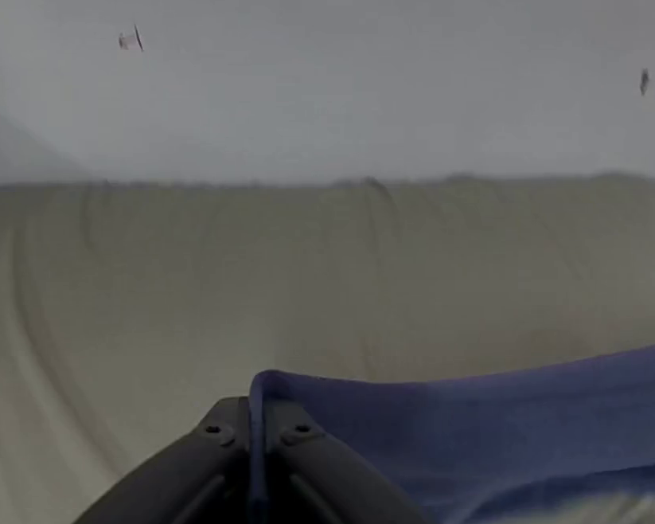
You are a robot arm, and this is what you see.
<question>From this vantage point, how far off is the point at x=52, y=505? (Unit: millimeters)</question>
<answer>333</answer>
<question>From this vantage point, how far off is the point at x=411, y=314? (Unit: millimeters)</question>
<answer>537</answer>
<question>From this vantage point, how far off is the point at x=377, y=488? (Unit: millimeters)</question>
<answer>76</answer>
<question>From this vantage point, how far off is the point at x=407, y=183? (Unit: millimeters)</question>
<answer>770</answer>
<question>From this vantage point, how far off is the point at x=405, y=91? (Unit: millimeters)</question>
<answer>740</answer>
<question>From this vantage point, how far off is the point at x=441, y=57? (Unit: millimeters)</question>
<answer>698</answer>
